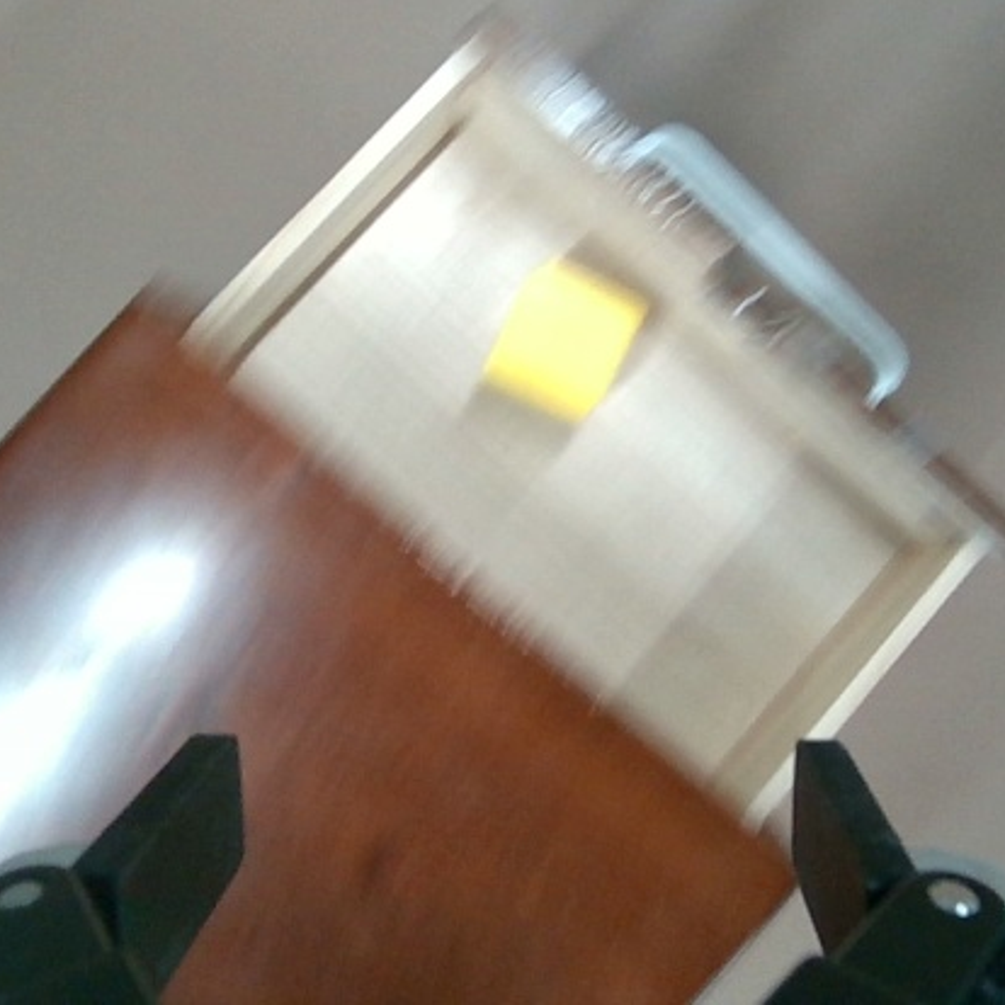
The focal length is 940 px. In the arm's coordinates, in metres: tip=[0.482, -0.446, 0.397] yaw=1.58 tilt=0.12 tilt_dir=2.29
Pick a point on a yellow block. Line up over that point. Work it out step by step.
Yellow block: pixel (571, 326)
Spot straight below the gripper: (502, 554)
Gap right in the picture: about 0.032 m
Gap up in the picture: about 0.106 m
Picture right, in the arm's axes = (cos(yaw), sin(yaw)) = (cos(1.58), sin(1.58)) = (-0.009, 1.000)
Picture up, in the arm's axes = (-sin(yaw), cos(yaw)) = (-1.000, -0.009)
Move = gap right * picture right + gap up * picture up = 0.032 * (-0.009, 1.000) + 0.106 * (-1.000, -0.009) = (-0.106, 0.031) m
New position = tip + move = (0.482, -0.446) + (-0.106, 0.031) = (0.376, -0.415) m
Length of the move = sqrt((-0.106)^2 + 0.031^2) = 0.110 m
Lined up to begin with (within 0.02 m)? 0.110 >= 0.02, so no
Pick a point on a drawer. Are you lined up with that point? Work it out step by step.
Drawer: pixel (727, 544)
Spot straight below the gripper: (502, 554)
Gap right in the picture: about 0.112 m
Gap up in the picture: about 0.001 m
Picture right, in the arm's axes = (cos(yaw), sin(yaw)) = (cos(1.58), sin(1.58)) = (-0.009, 1.000)
Picture up, in the arm's axes = (-sin(yaw), cos(yaw)) = (-1.000, -0.009)
Move = gap right * picture right + gap up * picture up = 0.112 * (-0.009, 1.000) + 0.001 * (-1.000, -0.009) = (-0.002, 0.112) m
New position = tip + move = (0.482, -0.446) + (-0.002, 0.112) = (0.480, -0.334) m
Length of the move = sqrt((-0.002)^2 + 0.112^2) = 0.112 m
Lined up (within 0.02 m)? 0.112 >= 0.02, so no
